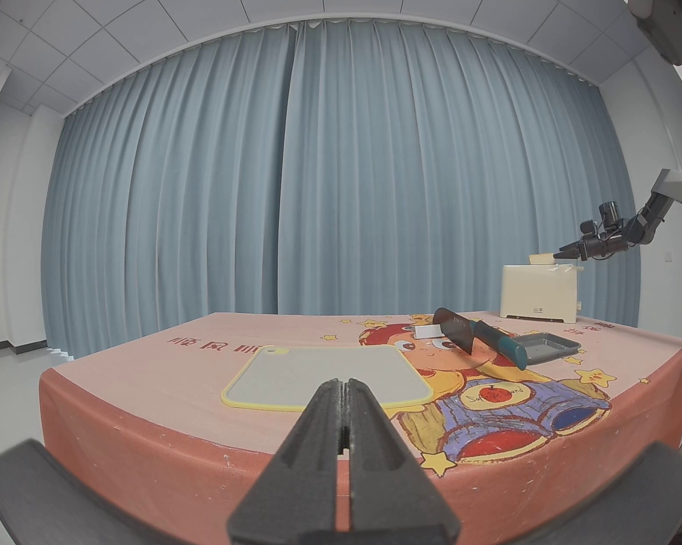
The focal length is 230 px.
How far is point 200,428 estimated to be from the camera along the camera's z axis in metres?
0.164

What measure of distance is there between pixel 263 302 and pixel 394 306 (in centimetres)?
69.9

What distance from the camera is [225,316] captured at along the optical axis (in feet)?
2.157

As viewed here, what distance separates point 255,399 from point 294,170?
1189 millimetres

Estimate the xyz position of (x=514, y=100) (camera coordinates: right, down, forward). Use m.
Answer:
(1.261, -1.244, 1.125)

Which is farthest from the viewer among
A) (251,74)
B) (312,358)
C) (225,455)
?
(251,74)

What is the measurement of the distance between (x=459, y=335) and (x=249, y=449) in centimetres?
36.7

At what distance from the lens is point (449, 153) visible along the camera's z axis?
116.1 centimetres

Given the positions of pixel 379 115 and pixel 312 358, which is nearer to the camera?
pixel 312 358

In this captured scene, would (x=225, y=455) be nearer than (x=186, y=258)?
Yes

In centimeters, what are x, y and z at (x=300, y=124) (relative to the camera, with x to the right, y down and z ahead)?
(-23.7, -86.8, 116.5)

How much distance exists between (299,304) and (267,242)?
378 mm

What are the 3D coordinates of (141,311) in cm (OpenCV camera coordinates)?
(-139.5, 27.6, 123.9)

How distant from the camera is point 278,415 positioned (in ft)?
0.669

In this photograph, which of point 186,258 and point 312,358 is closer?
point 312,358

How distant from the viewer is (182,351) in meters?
0.346

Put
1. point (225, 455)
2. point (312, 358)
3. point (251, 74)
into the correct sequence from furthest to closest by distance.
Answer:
1. point (251, 74)
2. point (312, 358)
3. point (225, 455)

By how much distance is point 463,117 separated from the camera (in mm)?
1162

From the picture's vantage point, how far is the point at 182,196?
46.43 inches

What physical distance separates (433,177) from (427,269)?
0.527 metres

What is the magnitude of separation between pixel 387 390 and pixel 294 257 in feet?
3.299

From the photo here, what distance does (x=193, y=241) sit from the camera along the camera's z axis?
1227mm

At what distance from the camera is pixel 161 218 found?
120.8cm
